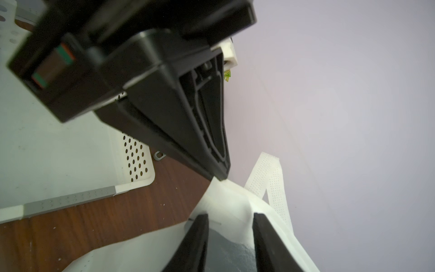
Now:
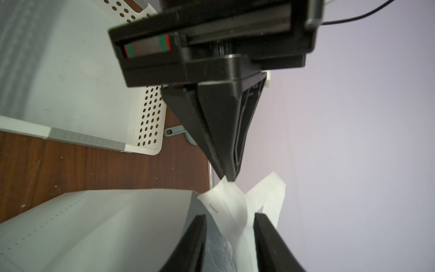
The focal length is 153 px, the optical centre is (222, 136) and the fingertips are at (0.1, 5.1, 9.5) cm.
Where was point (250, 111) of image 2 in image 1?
[217, 98]
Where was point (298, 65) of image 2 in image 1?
[248, 21]
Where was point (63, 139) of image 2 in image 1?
[42, 210]
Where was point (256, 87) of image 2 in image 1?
[211, 68]
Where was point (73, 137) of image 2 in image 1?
[52, 204]
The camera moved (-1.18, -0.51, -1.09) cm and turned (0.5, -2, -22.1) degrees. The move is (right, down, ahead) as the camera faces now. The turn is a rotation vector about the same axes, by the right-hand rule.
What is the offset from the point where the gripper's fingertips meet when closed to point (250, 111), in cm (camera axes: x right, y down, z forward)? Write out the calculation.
In image 1: (217, 98)
Lens distortion: small
Without the rotation = (217, 98) rotated by (-0.5, 2, 22.1) degrees = (237, 101)
Shift in x = 237 − 250 = -13 px
Pixels from centre = 237 − 222 = 15 px
Depth = (focal length × move right − pixels from centre × move ahead) / shift = (153 × (-1.18) − 15 × (-1.09)) / (-13) = (-180.54 − (-16.35)) / (-13) = -164.19 / (-13) = 12.6 cm
Right of the camera ≈ 2.2 cm
Down from the camera ≈ -1.9 cm
Offset = (right, down, depth) − fingertips = (2.2, -1.9, 12.6) − (0.1, 5.1, 9.5) = (2.1, -7.0, 3.1) cm
Between the fingers? no
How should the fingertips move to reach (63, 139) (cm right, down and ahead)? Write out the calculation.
In image 1: (42, 210)
Lens distortion: small, but non-square pixels can throw off triangulation
Depth by eye ≈ 18.7 cm
Right of the camera ≈ -19.8 cm
Down from the camera ≈ 0.3 cm
Offset = (right, down, depth) − fingertips = (-19.8, 0.3, 18.7) − (0.1, 5.1, 9.5) = (-19.9, -4.8, 9.2) cm
Between the fingers? no
